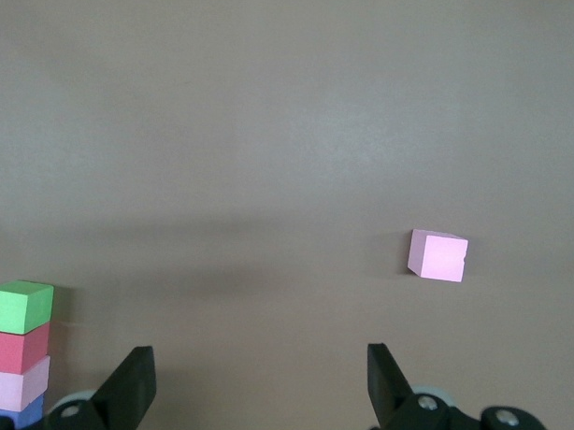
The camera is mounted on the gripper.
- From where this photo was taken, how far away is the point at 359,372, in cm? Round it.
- 59 cm
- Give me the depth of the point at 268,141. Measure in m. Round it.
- 0.55 m
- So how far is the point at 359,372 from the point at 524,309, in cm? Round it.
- 28 cm
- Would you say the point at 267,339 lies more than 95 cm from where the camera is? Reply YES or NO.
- NO
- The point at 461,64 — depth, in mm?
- 534 mm
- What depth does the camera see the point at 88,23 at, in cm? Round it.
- 53 cm
